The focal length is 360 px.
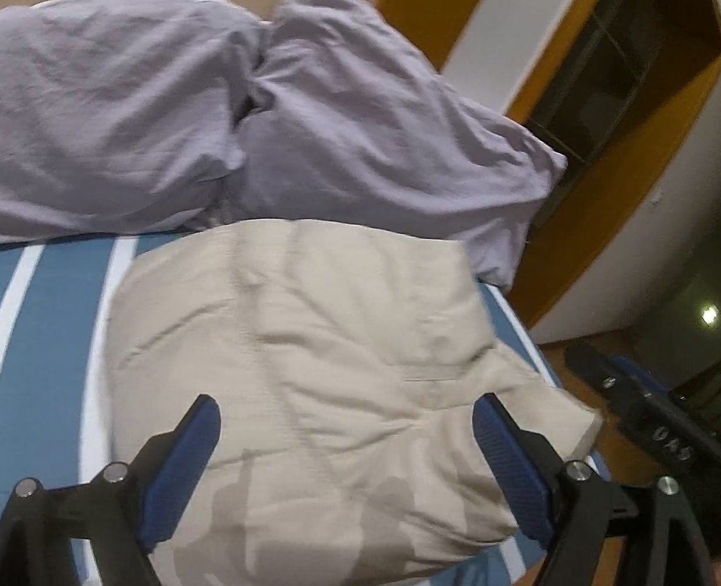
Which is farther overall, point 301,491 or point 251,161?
point 251,161

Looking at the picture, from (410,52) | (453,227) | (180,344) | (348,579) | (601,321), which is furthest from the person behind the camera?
(601,321)

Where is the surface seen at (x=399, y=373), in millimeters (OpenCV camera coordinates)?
(22, 44, 191)

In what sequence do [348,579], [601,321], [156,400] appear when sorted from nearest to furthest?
1. [348,579]
2. [156,400]
3. [601,321]

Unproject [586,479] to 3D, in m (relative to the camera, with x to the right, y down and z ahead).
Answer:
(0.054, 0.043, 0.063)

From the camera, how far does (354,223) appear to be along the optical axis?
0.49 meters

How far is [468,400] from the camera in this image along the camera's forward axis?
18.9 cm

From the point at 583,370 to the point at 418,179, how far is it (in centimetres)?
38.8

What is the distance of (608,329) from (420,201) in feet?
9.90

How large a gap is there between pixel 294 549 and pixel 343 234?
190 mm

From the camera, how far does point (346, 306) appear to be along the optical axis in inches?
8.13

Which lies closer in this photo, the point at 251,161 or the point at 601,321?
the point at 251,161

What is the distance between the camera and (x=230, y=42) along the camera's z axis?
0.33 meters

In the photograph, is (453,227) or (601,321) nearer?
(453,227)

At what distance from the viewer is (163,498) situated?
0.06m

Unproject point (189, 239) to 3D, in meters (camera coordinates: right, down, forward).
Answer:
(-0.132, -0.043, 0.251)

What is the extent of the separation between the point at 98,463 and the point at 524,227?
0.85 metres

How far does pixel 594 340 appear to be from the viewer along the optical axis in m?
2.52

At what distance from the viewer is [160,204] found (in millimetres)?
391

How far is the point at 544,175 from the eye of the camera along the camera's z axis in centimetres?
66.6

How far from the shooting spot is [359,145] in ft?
1.41

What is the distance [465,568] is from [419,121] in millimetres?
544

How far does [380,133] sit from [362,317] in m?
0.32
